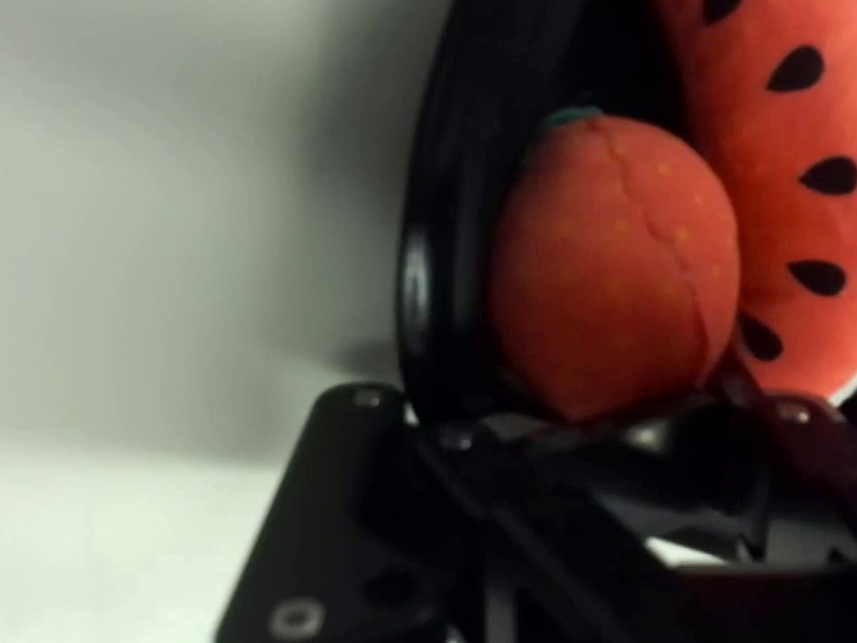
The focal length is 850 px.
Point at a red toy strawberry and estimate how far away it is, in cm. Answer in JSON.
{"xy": [614, 254], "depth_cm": 13.3}
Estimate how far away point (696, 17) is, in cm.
15.6
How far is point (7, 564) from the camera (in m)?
0.125
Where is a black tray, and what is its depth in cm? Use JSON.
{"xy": [496, 59], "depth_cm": 13.5}
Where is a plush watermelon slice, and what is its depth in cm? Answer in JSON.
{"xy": [828, 116], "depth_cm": 14.9}
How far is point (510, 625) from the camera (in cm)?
10.3
